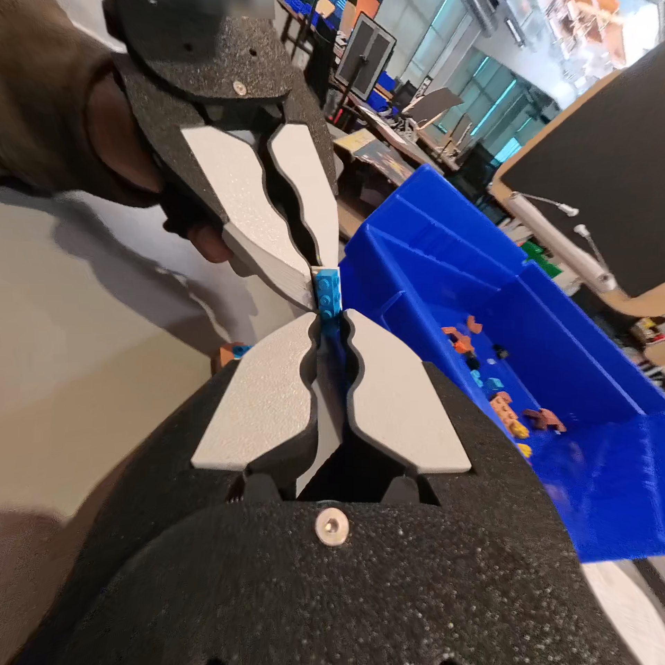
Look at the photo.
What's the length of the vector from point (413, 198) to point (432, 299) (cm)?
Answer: Best guess: 15.3 cm.
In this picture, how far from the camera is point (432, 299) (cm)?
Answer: I'd say 32.5 cm.
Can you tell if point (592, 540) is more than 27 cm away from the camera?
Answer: nope
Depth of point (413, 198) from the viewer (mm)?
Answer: Around 196 mm.
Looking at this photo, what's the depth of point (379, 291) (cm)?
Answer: Estimated at 18.6 cm.
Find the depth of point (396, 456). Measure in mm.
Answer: Somewhere near 66 mm.
